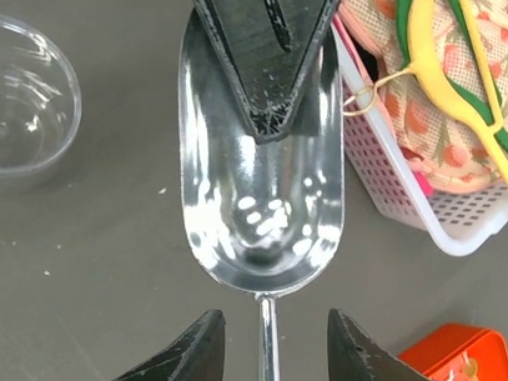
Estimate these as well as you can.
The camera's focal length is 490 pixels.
Prompt: Would the gripper have to move left or right to meet the orange tray at (x=431, y=355)? Format: JSON
Response: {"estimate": "right"}

Prompt: How far apart sideways are the gripper tips and the shiny metal scoop at (x=261, y=205), and in what direction? Measure in m. Format: JSON Use signs: + is right.
Response: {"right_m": -0.006}

Prompt: how far till the fingertips are even with the shiny metal scoop at (x=261, y=205)
Measure in m. Format: JSON
Response: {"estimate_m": 0.047}

